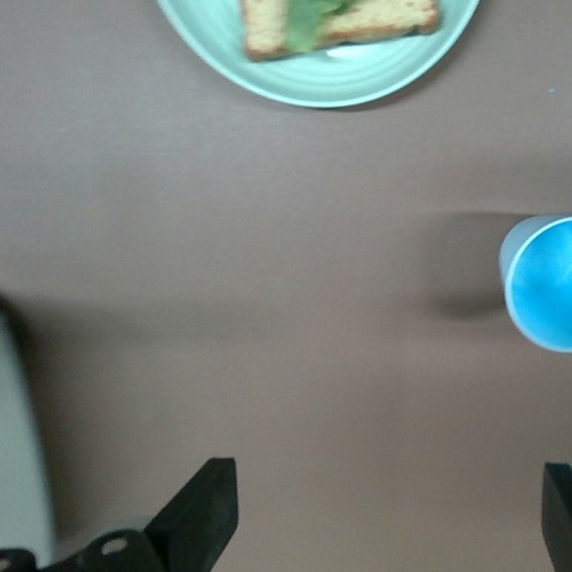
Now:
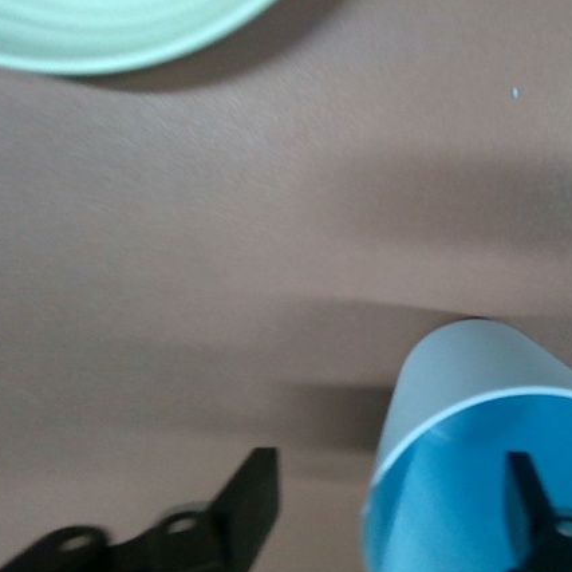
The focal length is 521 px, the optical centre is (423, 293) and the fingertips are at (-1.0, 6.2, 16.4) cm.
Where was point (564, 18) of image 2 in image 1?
out of view
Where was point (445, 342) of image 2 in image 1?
[520, 227]
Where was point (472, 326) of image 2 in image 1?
[533, 219]
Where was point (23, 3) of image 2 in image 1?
[304, 75]
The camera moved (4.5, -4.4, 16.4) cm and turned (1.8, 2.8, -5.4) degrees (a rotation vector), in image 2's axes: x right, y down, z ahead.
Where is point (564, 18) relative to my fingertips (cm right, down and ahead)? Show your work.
Match in image 1: out of view, so can't triangulate
Estimated depth ≈ 17.1 cm
Right of the camera = (x − centre x) × depth / focal length = (564 − 423) × 17.1 / 521 = 4.6 cm
Down from the camera = (y − centre y) × depth / focal length = (18 − 293) × 17.1 / 521 = -9.0 cm
Offset = (right, down, depth) − fingertips = (4.6, -9.0, 17.1) − (-1.0, 6.2, 16.4) = (5.6, -15.2, 0.7) cm
Between the fingers? no
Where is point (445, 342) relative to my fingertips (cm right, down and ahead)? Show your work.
Match in image 1: (520, 227)
Lens distortion: small
With the camera's turn undone = (520, 227) rotated by (-1.8, -2.8, 5.4) degrees = (499, 252)
Disparity in y = 252 − 342 = -90 px
Pixels from centre = 252 − 293 = -41 px
Depth = (focal length × move down − pixels from centre × move ahead) / disparity = (521 × (-4.4) − (-41) × 16.4) / (-90) = (-2292.4 − (-672.4)) / (-90) = -1620 / (-90) = 18.0 cm
Right of the camera = (x − centre x) × depth / focal length = (445 − 423) × 18.0 / 521 = 0.8 cm
Down from the camera = (y − centre y) × depth / focal length = (342 − 293) × 18.0 / 521 = 1.7 cm
Offset = (right, down, depth) − fingertips = (0.8, 1.7, 18.0) − (-1.0, 6.2, 16.4) = (1.8, -4.5, 1.6) cm
Between the fingers? no
